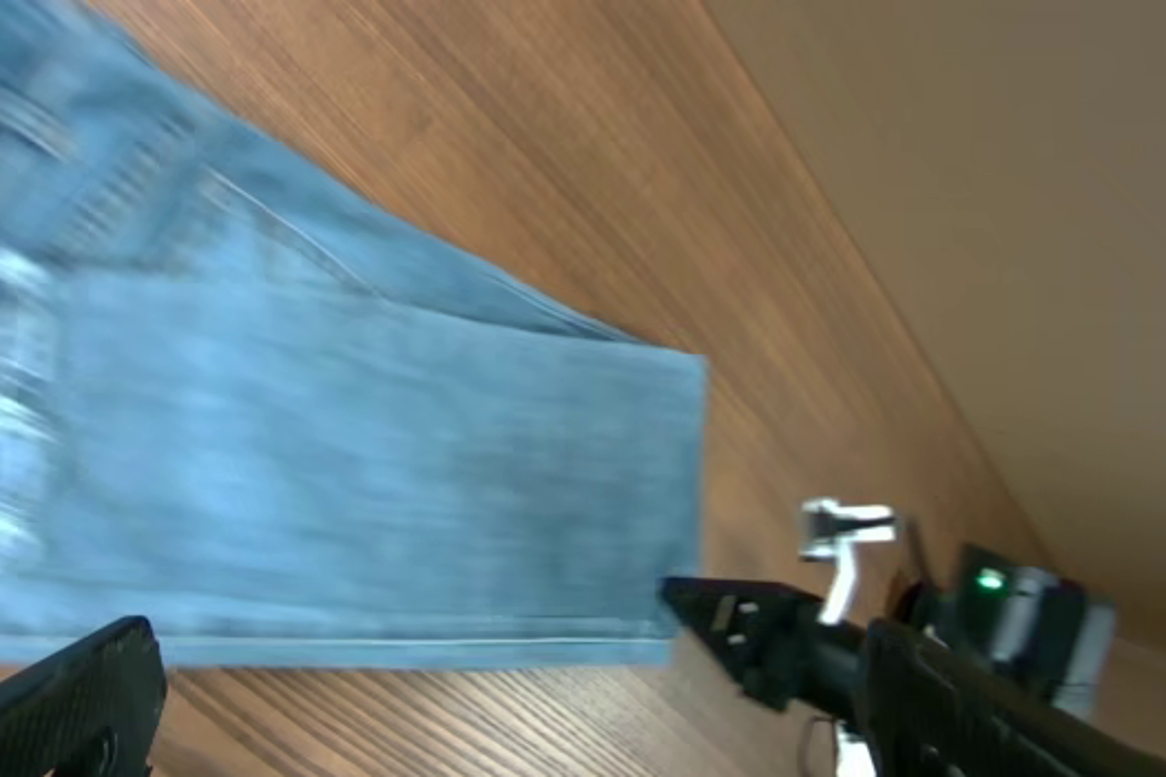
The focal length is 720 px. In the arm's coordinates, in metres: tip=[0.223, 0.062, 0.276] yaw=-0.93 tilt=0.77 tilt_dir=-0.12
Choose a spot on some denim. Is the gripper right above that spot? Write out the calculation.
Denim: pixel (211, 410)
Going straight down, the gripper lands at: (170, 507)
Error right in the picture ≈ 0.017 m
Error up in the picture ≈ 0.047 m
Picture right, in the arm's axes = (cos(yaw), sin(yaw)) = (cos(-0.93), sin(-0.93)) = (0.598, -0.802)
Picture up, in the arm's axes = (-sin(yaw), cos(yaw)) = (0.802, 0.598)
Move = error right × picture right + error up × picture up = 0.017 × (0.598, -0.802) + 0.047 × (0.802, 0.598) = (0.048, 0.014) m
Target = tip + move = (0.223, 0.062) + (0.048, 0.014) = (0.271, 0.076) m
Distance to move = √(0.048² + 0.014²) = 0.050 m
Lined up (within 0.02 m)? 0.050 ≥ 0.02, so no
